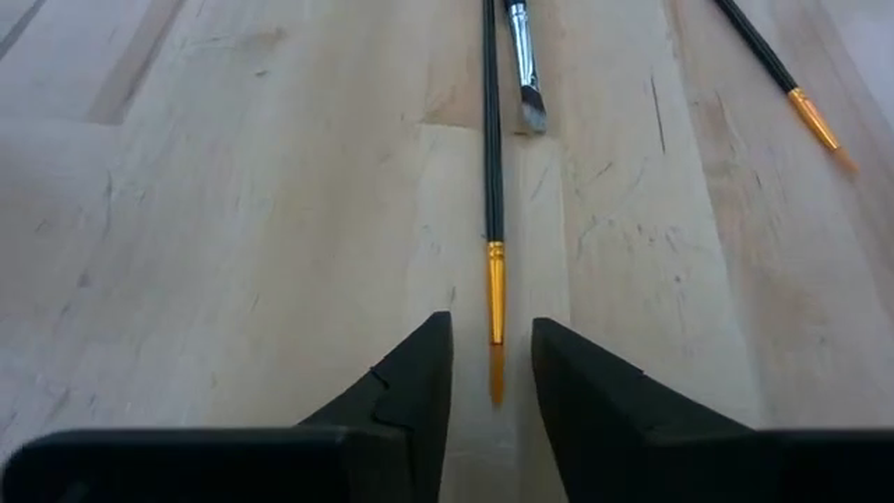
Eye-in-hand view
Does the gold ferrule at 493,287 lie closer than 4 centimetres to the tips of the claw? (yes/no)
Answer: Yes
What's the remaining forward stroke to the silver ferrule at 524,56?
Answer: Only counting the approach direction, the silver ferrule at 524,56 is forward of the fingertip plane by 3.9 centimetres.
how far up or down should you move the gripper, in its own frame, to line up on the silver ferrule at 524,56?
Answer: The gripper's vertical error to the silver ferrule at 524,56, expressed in its own frame, is 6.4 centimetres up.
